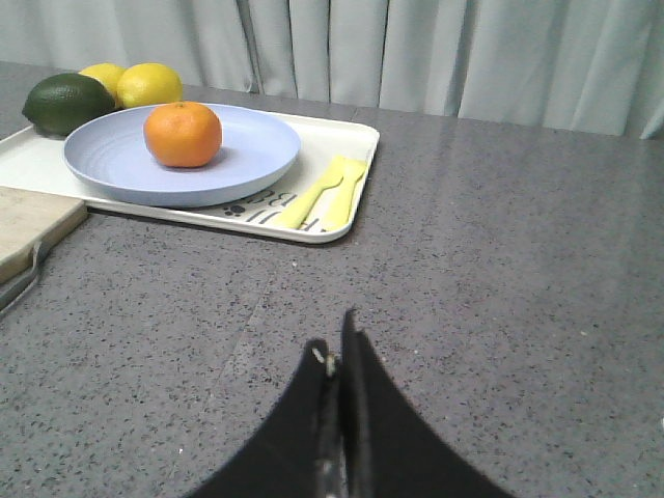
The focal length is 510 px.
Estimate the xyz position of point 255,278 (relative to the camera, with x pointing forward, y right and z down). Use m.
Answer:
(0.379, -0.054, 0.031)

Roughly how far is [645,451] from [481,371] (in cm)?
9.2

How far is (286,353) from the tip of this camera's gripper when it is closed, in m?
0.209

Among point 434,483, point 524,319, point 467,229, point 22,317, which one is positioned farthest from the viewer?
point 467,229

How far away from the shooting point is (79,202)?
1.411 feet

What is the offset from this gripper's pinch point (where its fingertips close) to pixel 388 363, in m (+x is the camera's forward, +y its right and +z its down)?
(0.202, 0.034, 0.047)

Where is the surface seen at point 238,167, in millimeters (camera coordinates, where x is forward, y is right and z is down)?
(533, -94, -72)

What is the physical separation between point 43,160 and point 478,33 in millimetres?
529

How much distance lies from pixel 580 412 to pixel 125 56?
75.6cm

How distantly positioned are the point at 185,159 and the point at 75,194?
10.2 cm

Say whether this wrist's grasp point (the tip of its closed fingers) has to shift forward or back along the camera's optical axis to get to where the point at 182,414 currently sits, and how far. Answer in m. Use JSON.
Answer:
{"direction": "forward", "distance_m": 0.163}

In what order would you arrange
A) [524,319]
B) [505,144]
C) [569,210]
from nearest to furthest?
1. [524,319]
2. [569,210]
3. [505,144]

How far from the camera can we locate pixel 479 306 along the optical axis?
0.371 m

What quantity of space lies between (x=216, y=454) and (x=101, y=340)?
114 mm

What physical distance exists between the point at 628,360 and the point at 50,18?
0.849 metres

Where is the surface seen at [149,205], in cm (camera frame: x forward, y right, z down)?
(43.7, -15.3, -2.7)

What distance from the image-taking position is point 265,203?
47.3 centimetres

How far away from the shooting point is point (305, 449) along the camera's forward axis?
0.072m

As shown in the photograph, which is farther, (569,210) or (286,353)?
(569,210)

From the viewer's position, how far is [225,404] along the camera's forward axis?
286 millimetres

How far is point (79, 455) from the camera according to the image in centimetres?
25.7

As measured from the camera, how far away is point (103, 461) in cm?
25.5

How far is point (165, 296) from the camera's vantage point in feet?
1.176

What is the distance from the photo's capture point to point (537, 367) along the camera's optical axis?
32.4 cm

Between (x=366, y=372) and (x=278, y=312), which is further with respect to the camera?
(x=278, y=312)

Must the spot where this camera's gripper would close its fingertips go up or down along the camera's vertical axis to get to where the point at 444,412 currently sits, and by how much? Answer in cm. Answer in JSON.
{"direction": "down", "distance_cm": 6.7}

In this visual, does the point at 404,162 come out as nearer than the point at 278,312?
No
